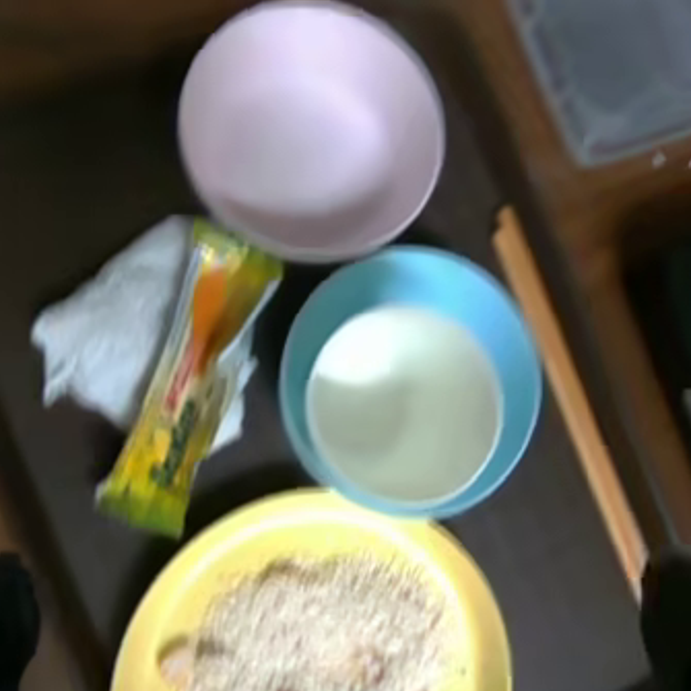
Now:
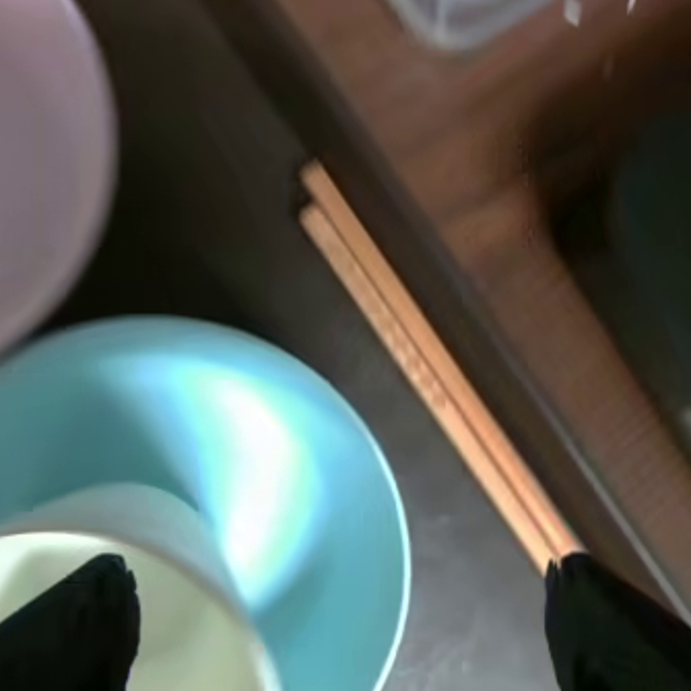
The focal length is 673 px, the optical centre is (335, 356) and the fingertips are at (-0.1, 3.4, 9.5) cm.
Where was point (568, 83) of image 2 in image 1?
[647, 199]
